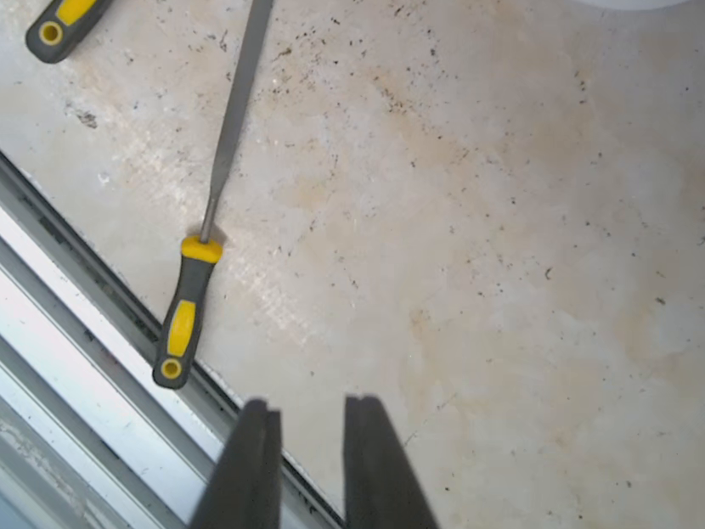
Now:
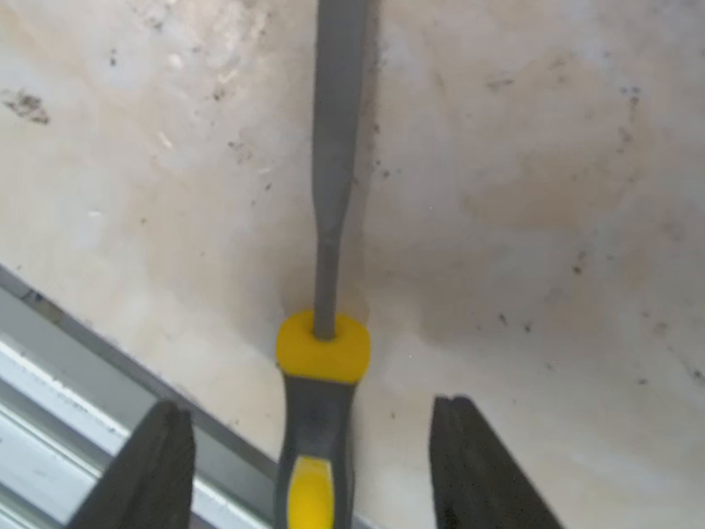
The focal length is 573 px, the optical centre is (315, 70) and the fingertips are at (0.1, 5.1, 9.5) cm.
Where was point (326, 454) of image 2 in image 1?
[194, 299]
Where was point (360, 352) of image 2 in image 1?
[218, 252]
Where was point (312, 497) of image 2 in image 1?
[183, 321]
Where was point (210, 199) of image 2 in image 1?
[162, 175]
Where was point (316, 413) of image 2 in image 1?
[194, 276]
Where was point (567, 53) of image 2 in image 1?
[314, 138]
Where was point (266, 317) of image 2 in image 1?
[175, 235]
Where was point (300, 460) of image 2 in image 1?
[181, 302]
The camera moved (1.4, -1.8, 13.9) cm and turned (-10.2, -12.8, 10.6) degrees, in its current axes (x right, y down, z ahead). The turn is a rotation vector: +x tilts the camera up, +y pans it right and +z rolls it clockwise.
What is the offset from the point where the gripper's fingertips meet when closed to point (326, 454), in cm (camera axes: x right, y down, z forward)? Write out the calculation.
Same point in image 1: (194, 299)
Lens distortion: small
With the camera's turn undone = (194, 299) rotated by (10.2, 12.8, -10.6) degrees = (358, 191)
Parallax in y = 191 - 454 = -263 px
Pixels from centre = 191 - 70 = 121 px
Depth = (focal length * move down - pixels from centre * move ahead) / parallax = (573 * (-1.8) - 121 * 13.9) / (-263) = (-1031.4 - 1681.9) / (-263) = -2713.3 / (-263) = 10.3 cm
Right of the camera ≈ 0.2 cm
Down from the camera ≈ 6.4 cm
From the fingertips = (right, down, depth) - fingertips = (0.2, 6.4, 10.3) - (0.1, 5.1, 9.5) = (0.1, 1.3, 0.8) cm
Between the fingers? maybe
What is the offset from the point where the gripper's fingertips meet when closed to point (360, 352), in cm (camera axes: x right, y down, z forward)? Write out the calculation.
Same point in image 1: (218, 252)
Lens distortion: small
With the camera's turn undone = (218, 252) rotated by (10.2, 12.8, -10.6) degrees = (372, 146)
Parallax in y = 146 - 352 = -206 px
Pixels from centre = 146 - 70 = 76 px
Depth = (focal length * move down - pixels from centre * move ahead) / parallax = (573 * (-1.8) - 76 * 13.9) / (-206) = (-1031.4 - 1056.4) / (-206) = -2087.8 / (-206) = 10.1 cm
Right of the camera ≈ 0.8 cm
Down from the camera ≈ 4.6 cm
From the fingertips = (right, down, depth) - fingertips = (0.8, 4.6, 10.1) - (0.1, 5.1, 9.5) = (0.7, -0.5, 0.6) cm
Between the fingers? maybe
